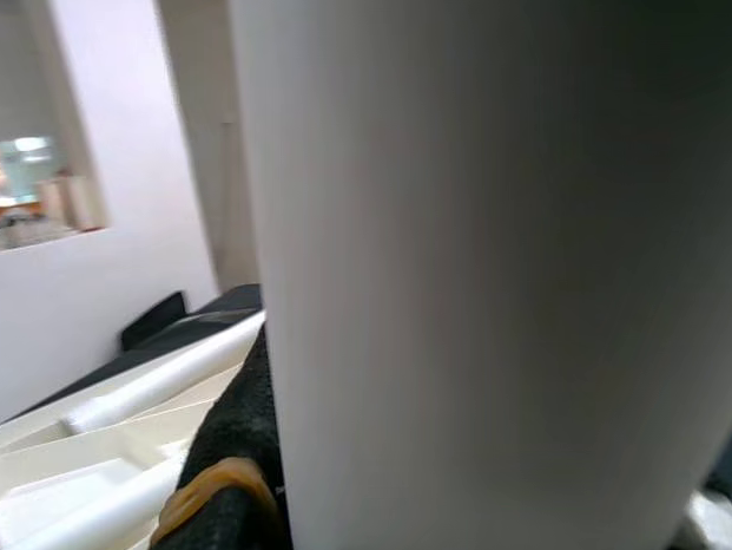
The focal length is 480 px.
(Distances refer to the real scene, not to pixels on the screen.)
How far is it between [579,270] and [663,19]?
22mm

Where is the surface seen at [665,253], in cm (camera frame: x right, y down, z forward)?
(2.9, -0.2, 4.6)

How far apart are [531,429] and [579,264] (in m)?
0.020

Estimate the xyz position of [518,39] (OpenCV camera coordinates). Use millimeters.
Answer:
(13, -20, 40)

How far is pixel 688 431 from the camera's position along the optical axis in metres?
0.058

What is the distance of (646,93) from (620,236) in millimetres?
13

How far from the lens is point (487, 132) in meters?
0.043

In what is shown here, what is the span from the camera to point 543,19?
3.9 cm

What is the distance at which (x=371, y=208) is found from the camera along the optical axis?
0.157ft

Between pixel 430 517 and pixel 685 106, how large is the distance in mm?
53

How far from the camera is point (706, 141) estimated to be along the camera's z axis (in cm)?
4.2

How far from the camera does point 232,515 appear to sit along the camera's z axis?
61 mm

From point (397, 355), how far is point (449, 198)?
0.018 meters

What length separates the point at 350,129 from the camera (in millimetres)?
46

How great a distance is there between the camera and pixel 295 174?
5.0cm

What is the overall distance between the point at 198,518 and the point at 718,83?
7.2cm

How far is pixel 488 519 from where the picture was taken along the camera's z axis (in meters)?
0.060

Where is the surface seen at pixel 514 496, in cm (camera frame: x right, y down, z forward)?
(1.8, 2.7, 5.9)
